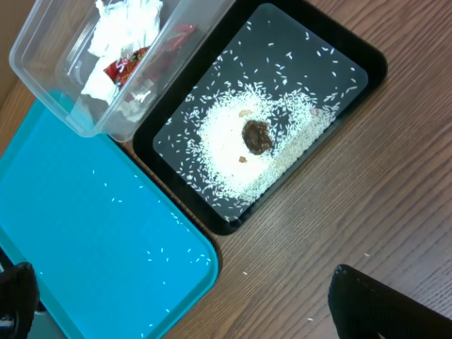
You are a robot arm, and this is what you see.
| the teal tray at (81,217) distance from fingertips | 44.4 cm |
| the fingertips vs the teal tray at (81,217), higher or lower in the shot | lower |
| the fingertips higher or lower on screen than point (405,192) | lower |
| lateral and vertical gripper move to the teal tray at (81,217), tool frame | left 16.8 cm; down 21.3 cm |
